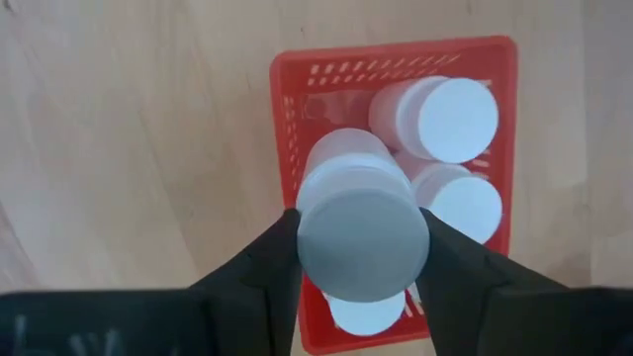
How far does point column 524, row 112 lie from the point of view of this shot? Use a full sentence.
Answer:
The range from the camera to point column 524, row 112 is 219 mm.
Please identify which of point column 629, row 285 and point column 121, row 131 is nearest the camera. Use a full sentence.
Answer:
Between point column 629, row 285 and point column 121, row 131, the one that comes first in depth is point column 121, row 131.
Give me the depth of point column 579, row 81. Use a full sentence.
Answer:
The camera is separated from point column 579, row 81 by 221 mm.
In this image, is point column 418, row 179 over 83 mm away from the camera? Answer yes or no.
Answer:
Yes
